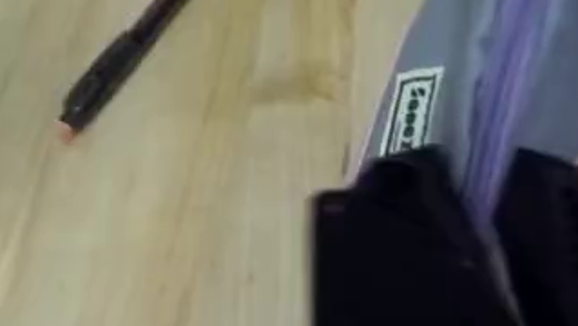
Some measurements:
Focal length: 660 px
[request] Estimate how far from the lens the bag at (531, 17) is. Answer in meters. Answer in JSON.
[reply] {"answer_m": 0.187}
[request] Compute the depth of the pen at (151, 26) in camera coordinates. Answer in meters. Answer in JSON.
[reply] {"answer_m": 0.320}
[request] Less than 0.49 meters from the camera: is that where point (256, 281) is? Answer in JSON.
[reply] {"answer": true}
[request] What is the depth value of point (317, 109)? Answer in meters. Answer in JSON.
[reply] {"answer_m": 0.296}
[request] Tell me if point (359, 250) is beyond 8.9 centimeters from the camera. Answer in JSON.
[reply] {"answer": true}
